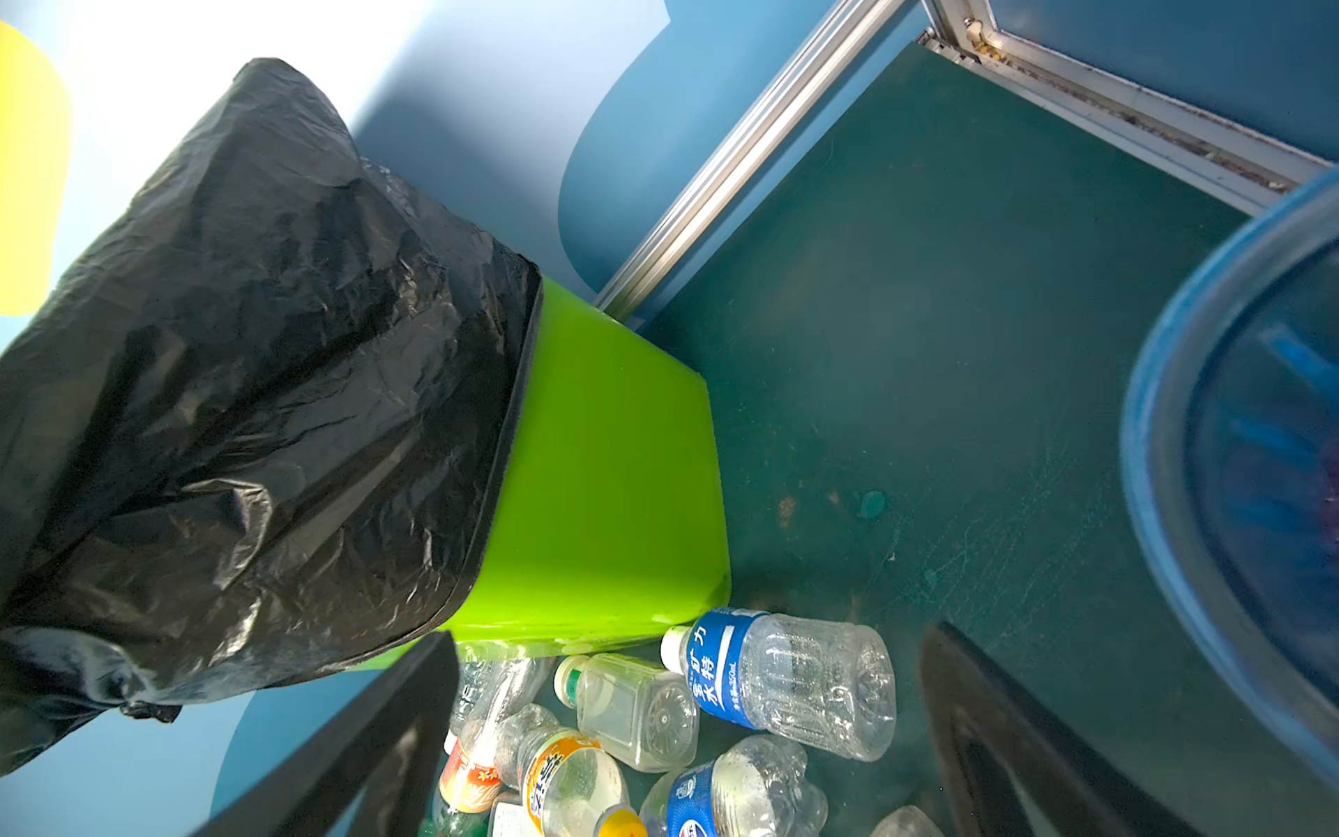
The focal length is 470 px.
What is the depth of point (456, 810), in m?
0.482
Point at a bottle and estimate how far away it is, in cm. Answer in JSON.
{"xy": [797, 678], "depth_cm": 26.4}
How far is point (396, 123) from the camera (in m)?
0.392
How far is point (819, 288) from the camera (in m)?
0.420
